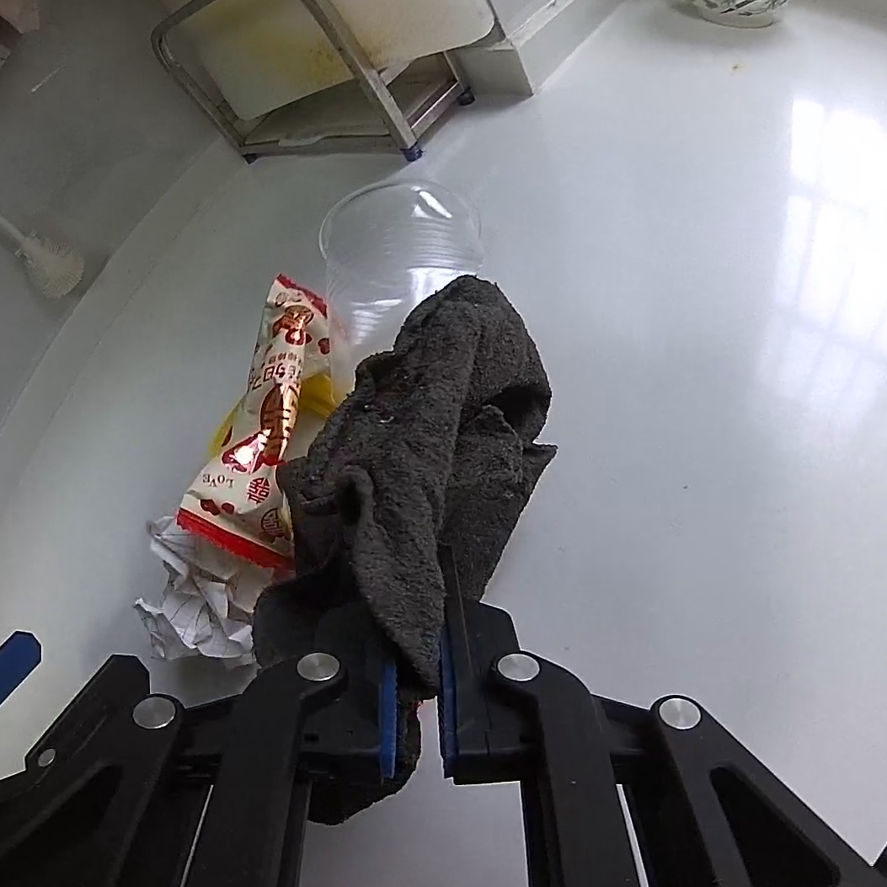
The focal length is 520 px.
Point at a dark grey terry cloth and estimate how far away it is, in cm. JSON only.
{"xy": [431, 455], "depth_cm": 11.0}
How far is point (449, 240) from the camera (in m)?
0.195
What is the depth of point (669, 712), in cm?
6.5
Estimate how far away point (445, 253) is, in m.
0.194
